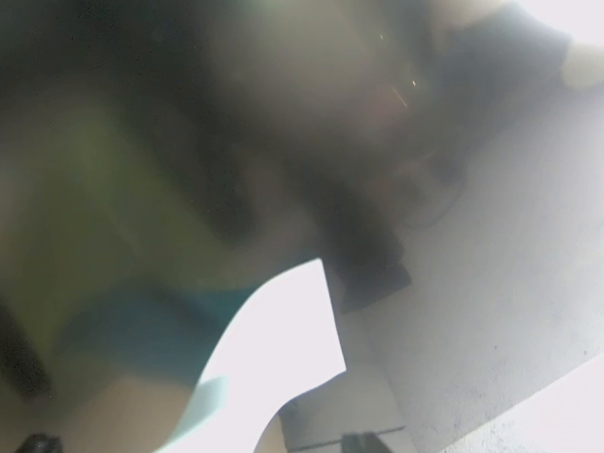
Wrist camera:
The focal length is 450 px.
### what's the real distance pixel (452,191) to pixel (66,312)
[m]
around 0.096 m

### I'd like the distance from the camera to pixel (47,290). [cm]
around 7.8 cm

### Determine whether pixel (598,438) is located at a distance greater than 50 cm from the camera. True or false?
true

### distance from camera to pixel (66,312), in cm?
around 8.3 cm

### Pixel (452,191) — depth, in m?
around 0.126 m

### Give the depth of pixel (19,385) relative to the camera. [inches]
around 3.5 in

